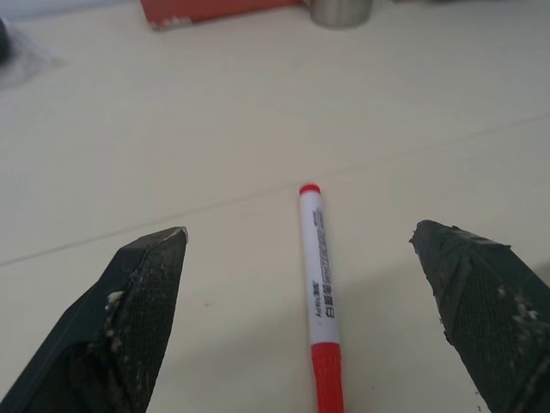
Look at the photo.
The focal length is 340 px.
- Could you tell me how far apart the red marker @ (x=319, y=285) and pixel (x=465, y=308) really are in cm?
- About 11.4 cm.
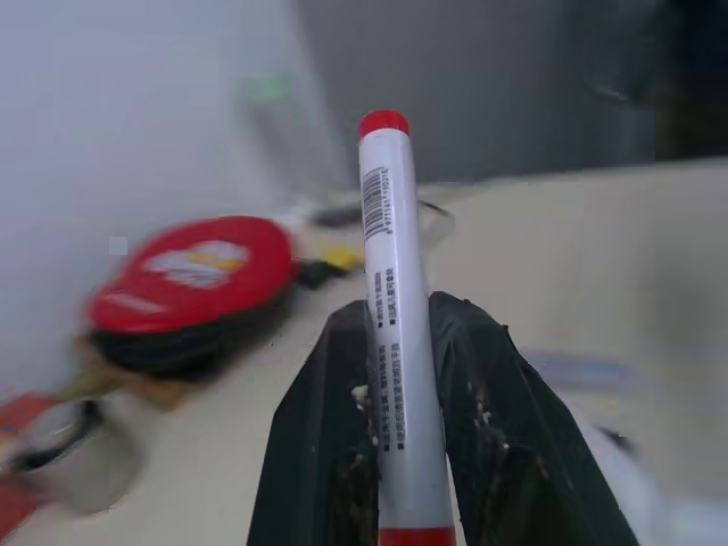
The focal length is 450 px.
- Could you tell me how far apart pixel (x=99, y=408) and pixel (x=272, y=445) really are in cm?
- About 39.3 cm.
